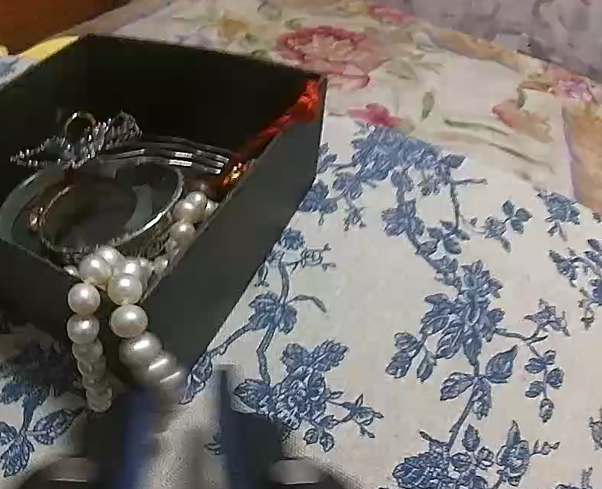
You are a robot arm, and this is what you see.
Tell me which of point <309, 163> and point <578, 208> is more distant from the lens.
point <578, 208>
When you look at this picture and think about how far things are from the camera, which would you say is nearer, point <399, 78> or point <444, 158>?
point <444, 158>
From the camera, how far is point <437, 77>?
approx. 96.0 centimeters
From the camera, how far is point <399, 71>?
approx. 94.9 centimeters
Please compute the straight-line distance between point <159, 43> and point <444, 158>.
approx. 15.5 centimeters
